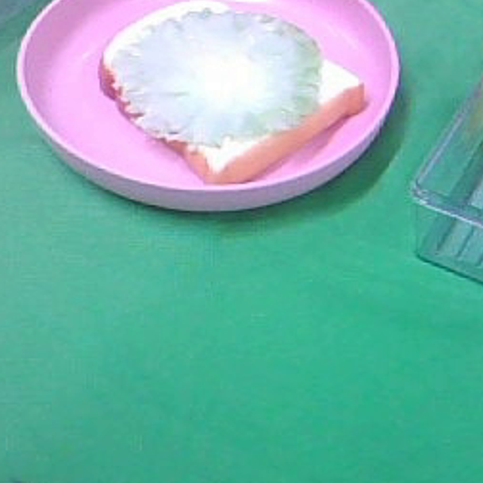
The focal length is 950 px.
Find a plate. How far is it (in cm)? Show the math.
Pixel: (77, 117)
Edges: (18, 80), (397, 80)
Apparent span = 397 - 18 = 379 px
True span: about 20.1 cm
Depth = focal length * true span / apparent span = 950 * 20.1 / 379 = 50.4 cm
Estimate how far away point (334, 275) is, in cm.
46.0
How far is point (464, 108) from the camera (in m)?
0.48
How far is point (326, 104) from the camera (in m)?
0.51
